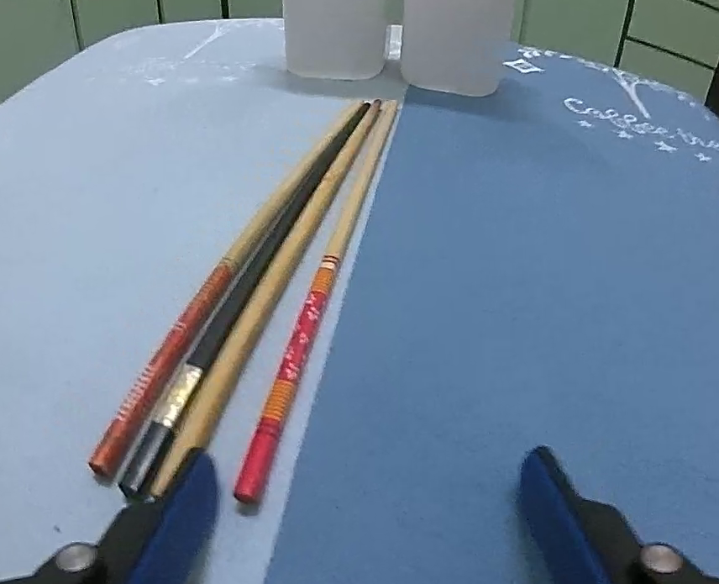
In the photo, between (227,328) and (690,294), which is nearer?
(227,328)

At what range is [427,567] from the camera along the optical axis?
103 mm

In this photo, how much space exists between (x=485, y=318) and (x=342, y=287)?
0.157ft

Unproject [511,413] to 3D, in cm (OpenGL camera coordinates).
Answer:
(4.2, -3.3, -13.4)

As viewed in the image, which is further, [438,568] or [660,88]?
[660,88]

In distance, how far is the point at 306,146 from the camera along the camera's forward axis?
243 millimetres

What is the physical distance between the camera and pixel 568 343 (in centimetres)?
15.4

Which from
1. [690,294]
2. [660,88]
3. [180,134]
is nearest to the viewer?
[690,294]

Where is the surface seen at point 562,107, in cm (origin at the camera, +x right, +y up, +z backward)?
(12.9, 12.0, -30.0)

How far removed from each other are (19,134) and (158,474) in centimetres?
27.8

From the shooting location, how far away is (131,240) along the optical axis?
0.615 ft

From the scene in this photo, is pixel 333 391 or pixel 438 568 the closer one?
pixel 438 568

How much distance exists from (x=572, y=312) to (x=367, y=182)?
0.098 metres

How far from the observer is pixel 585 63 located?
0.385m

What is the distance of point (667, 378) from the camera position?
0.471 ft

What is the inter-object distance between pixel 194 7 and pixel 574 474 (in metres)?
2.252

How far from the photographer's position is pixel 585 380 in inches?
5.64

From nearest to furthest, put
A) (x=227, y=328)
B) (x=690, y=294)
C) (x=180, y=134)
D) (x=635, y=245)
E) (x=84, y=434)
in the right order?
(x=84, y=434) < (x=227, y=328) < (x=690, y=294) < (x=635, y=245) < (x=180, y=134)

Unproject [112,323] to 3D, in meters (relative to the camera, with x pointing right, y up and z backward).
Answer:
(-0.081, -0.009, -0.155)

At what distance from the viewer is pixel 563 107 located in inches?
11.81

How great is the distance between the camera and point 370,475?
120mm

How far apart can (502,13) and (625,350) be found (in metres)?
0.220

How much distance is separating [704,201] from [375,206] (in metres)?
0.182
